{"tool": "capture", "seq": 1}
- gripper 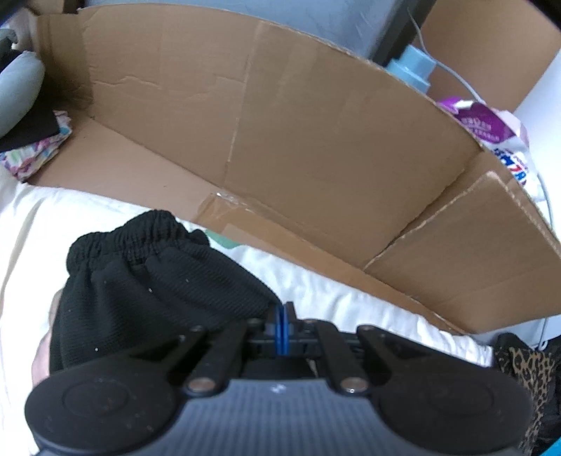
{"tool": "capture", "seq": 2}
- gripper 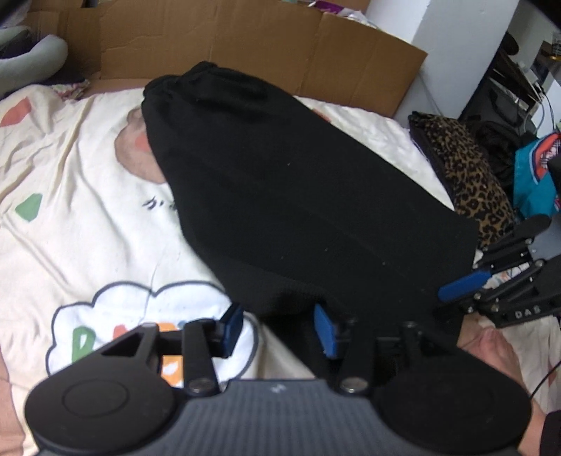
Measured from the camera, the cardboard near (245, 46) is 0.415 m away.
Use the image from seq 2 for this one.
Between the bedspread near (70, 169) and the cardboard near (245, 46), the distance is 0.414 m.
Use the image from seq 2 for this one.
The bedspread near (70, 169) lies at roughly 0.238 m from the camera.
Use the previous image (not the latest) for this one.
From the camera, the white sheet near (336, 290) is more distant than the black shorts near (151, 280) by 0.120 m.
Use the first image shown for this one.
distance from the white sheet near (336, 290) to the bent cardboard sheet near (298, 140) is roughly 0.162 m
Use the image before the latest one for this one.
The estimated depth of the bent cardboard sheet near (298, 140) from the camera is 0.234 m.
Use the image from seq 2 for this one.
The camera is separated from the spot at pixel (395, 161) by 0.412 m.
